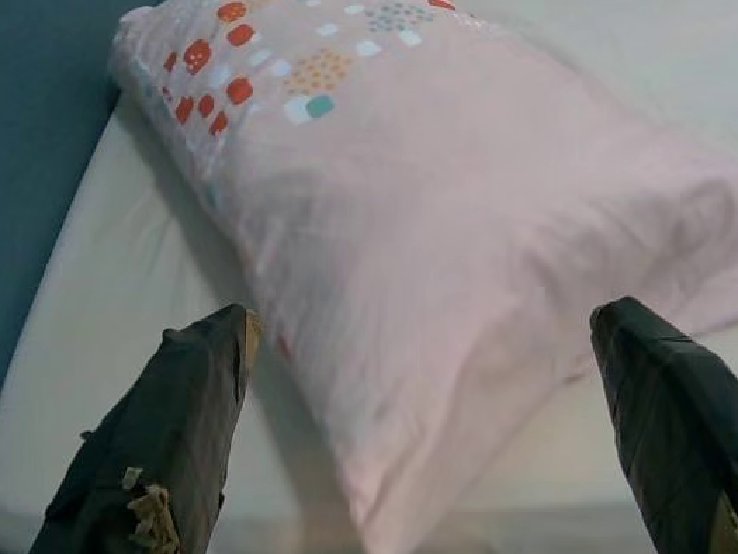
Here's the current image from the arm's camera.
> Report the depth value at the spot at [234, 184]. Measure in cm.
Its depth is about 42.4 cm.
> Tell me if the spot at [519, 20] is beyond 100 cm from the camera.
No
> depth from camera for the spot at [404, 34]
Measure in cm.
I'd estimate 46.4 cm.
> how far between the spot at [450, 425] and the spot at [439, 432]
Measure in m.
Around 0.008 m.
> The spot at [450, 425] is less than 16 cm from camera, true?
No
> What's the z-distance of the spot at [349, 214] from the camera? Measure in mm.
Looks like 362 mm.
